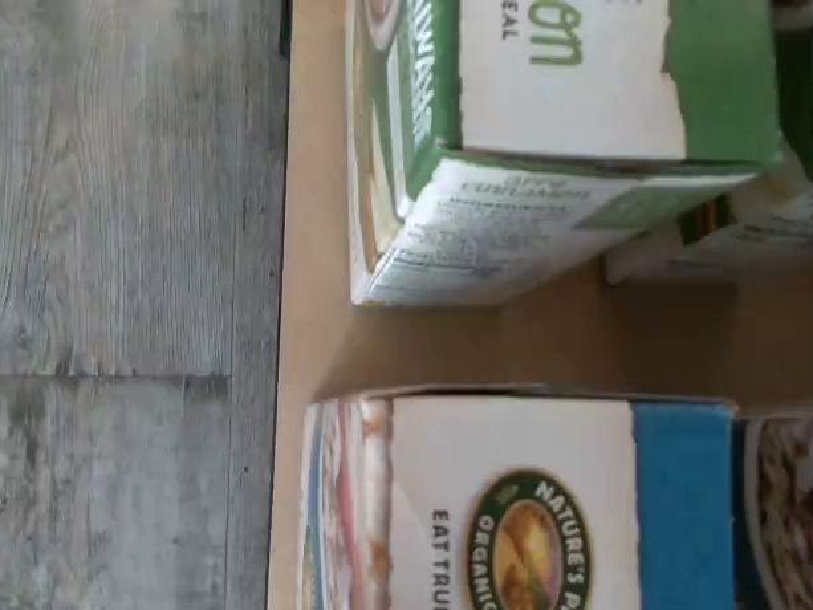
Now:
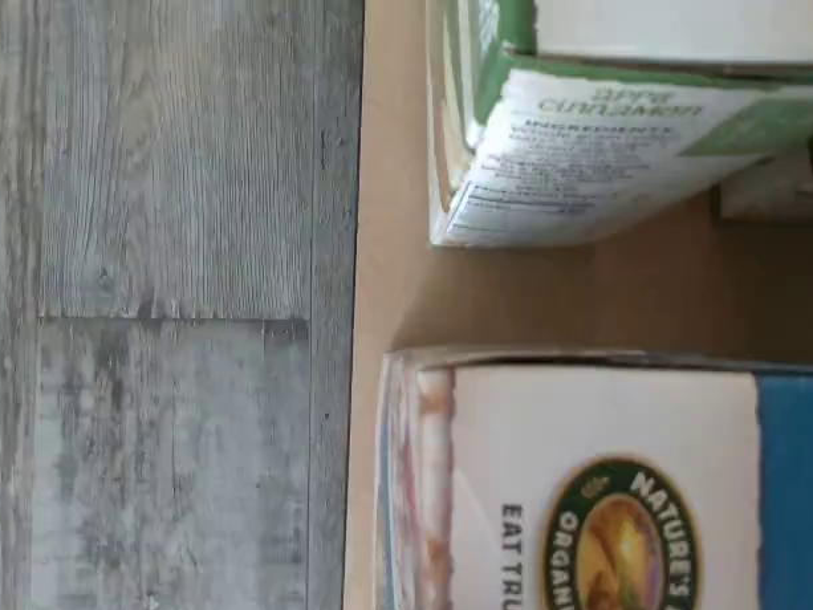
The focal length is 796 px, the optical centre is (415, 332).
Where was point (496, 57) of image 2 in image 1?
[430, 149]
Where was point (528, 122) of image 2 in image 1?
[452, 199]
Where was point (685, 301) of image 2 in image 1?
[579, 357]
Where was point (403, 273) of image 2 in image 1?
[326, 330]
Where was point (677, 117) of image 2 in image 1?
[570, 198]
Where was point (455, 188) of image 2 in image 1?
[382, 252]
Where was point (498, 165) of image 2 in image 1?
[422, 232]
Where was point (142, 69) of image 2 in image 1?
[67, 135]
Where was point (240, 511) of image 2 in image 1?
[156, 568]
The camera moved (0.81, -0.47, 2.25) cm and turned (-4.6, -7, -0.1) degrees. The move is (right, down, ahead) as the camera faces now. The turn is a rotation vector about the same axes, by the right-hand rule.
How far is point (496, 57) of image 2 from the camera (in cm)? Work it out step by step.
Same point in image 1: (430, 149)
Lens distortion: small
With the camera's turn undone = (430, 149) rotated by (4.6, 7, 0.1) degrees = (530, 78)
Parallax in x = 530 - 496 = 34 px
Pixels from centre = 530 - 415 = 115 px
Depth = (focal length * move right - pixels from centre * move ahead) / parallax = (796 * 0.81 - 115 * 2.25) / 34 = (644.76 - 258.75) / 34 = 386.01 / 34 = 11.4 cm
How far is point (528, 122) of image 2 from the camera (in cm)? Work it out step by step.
Same point in image 1: (452, 199)
Lens distortion: small
With the camera's turn undone = (452, 199) rotated by (4.6, 7, 0.1) degrees = (552, 130)
Parallax in x = 552 - 528 = 24 px
Pixels from centre = 552 - 415 = 137 px
Depth = (focal length * move right - pixels from centre * move ahead) / parallax = (796 * 0.81 - 137 * 2.25) / 24 = (644.76 - 308.25) / 24 = 336.51 / 24 = 14.0 cm
